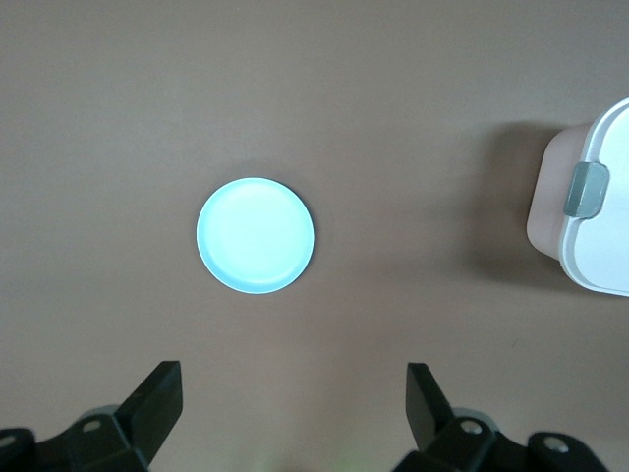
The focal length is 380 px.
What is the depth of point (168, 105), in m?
0.586
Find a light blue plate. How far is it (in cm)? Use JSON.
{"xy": [256, 236], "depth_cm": 61.7}
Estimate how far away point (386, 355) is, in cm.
65.5
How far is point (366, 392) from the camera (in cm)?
66.8
